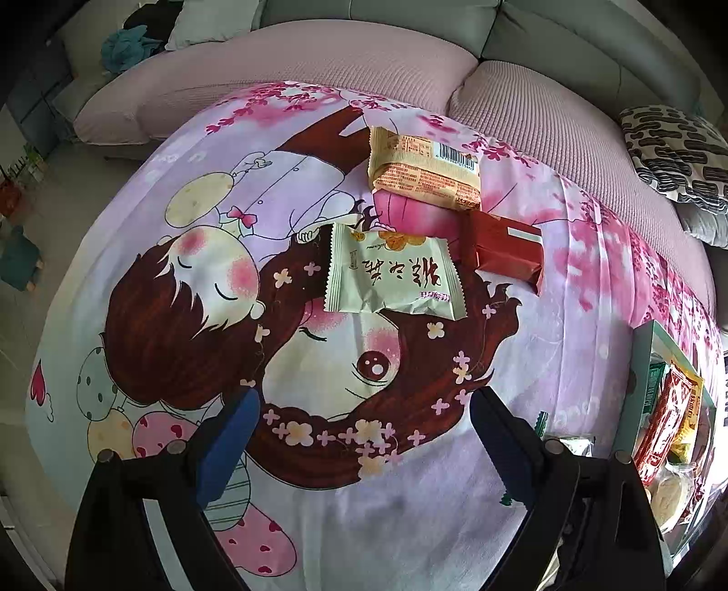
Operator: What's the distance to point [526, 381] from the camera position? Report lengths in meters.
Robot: It's roughly 0.171 meters from the lens.
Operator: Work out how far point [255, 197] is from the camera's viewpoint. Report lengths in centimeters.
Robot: That's 20.0 centimeters.
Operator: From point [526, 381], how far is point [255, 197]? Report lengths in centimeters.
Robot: Around 24.9 centimeters, point to point.
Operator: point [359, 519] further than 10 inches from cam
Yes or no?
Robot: No
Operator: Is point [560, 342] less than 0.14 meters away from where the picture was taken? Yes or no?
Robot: No
